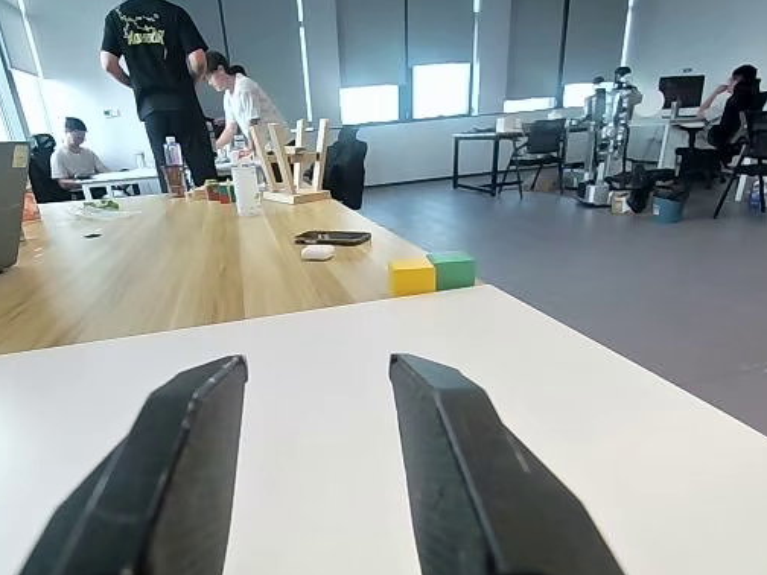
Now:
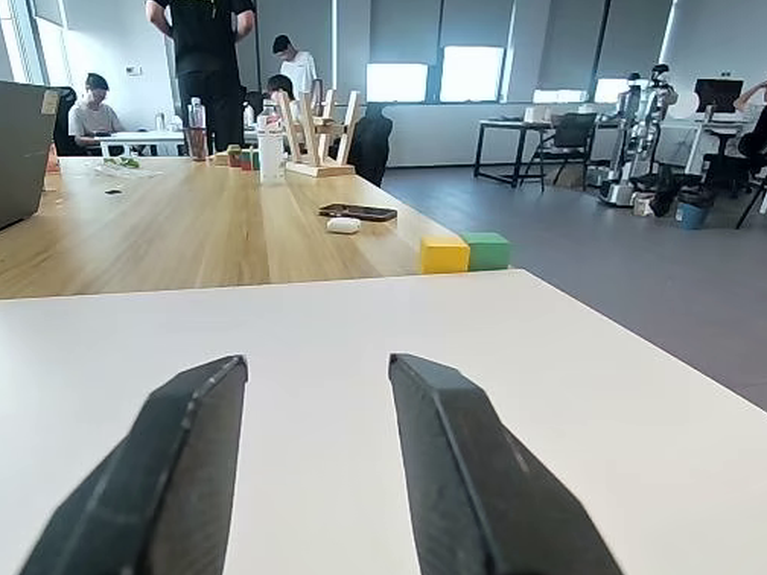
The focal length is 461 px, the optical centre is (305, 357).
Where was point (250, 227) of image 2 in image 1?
[226, 261]
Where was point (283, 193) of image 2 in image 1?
[260, 224]
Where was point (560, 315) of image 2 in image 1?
[528, 330]
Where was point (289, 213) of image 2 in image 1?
[266, 244]
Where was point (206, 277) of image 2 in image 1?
[181, 317]
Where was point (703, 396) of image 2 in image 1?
[668, 403]
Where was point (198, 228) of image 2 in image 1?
[175, 267]
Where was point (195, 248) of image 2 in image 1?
[172, 287]
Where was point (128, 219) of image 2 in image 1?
[107, 263]
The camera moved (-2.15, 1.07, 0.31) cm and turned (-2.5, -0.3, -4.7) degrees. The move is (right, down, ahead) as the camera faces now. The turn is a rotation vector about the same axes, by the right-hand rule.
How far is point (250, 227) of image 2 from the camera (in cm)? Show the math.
In image 1: (226, 261)
Lens distortion: small
Corrected for the turn = (226, 261) rotated by (2.5, 0.3, 4.7) degrees = (237, 234)
Disparity in x = 237 − 250 = -13 px
Pixels from centre = 237 − 305 = -68 px
Depth = (focal length × move right − pixels from centre × move ahead) / disparity = (461 × (-2.15) − (-68) × 0.31) / (-13) = (-991.15 − (-21.08)) / (-13) = -970.07 / (-13) = 74.6 cm
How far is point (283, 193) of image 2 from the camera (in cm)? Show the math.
In image 1: (260, 224)
Lens distortion: small
Corrected for the turn = (260, 224) rotated by (2.5, 0.3, 4.7) degrees = (274, 199)
Disparity in x = 274 − 283 = -9 px, too small to triangulate
Depth by eye ≈ 103.7 cm
